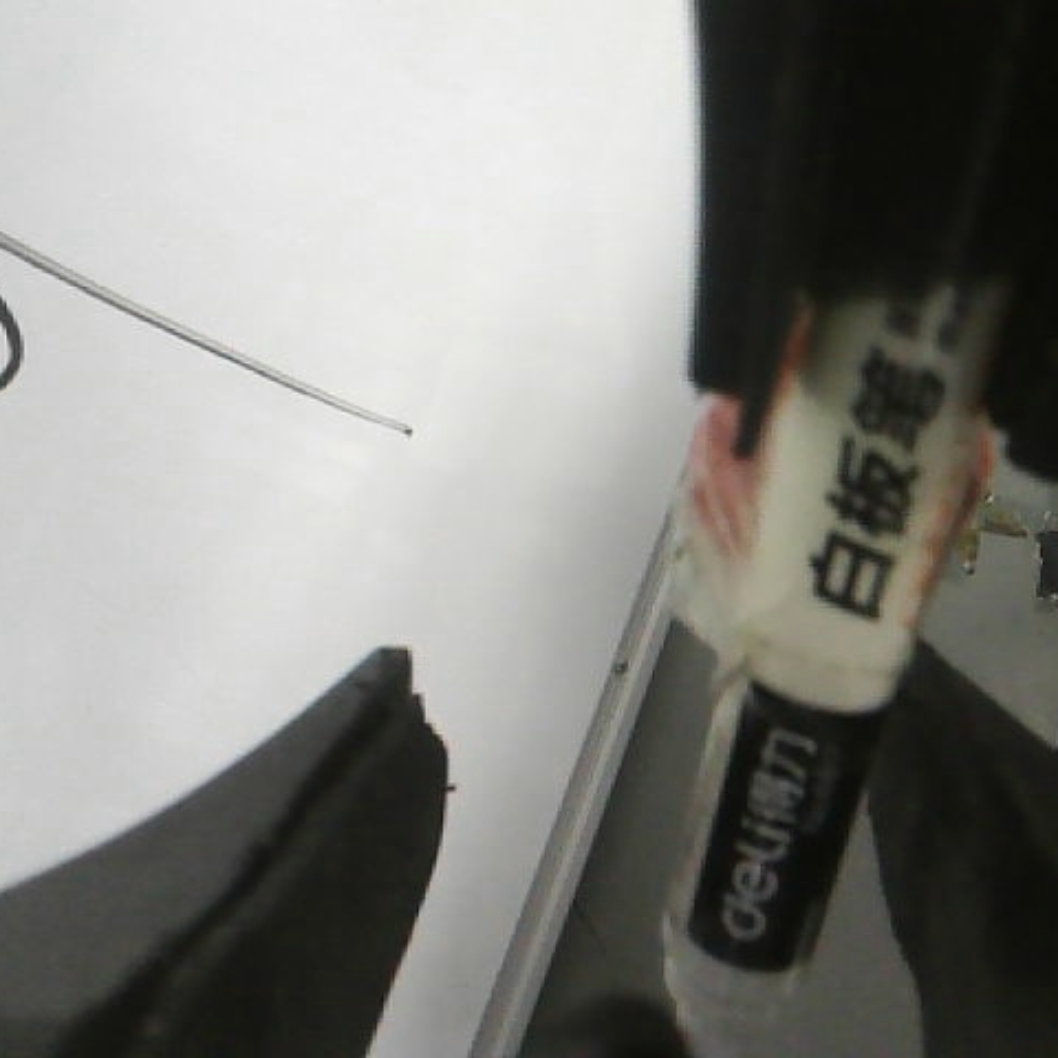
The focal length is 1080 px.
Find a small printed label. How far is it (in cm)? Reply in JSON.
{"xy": [799, 761], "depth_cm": 9.6}
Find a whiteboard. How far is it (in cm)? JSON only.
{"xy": [422, 203], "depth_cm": 31.4}
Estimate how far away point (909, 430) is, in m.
0.08
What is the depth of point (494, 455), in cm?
33.7
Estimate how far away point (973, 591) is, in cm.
109.7
